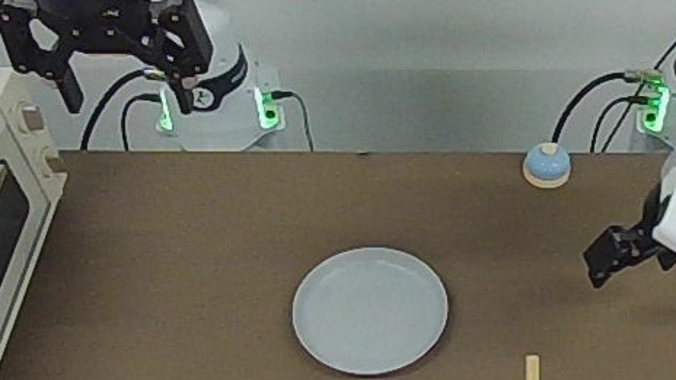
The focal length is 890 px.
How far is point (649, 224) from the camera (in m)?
0.880
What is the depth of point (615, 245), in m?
0.889
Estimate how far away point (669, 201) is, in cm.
80.8
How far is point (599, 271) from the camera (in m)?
0.919
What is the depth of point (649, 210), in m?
0.877
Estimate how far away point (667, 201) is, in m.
0.812
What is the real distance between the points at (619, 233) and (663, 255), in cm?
13.9
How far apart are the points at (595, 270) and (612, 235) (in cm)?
4.8
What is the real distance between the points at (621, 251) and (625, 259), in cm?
3.8
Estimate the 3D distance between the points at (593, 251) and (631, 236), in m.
0.045
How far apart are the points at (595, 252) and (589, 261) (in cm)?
1.2
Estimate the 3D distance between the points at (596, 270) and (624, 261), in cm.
3.2
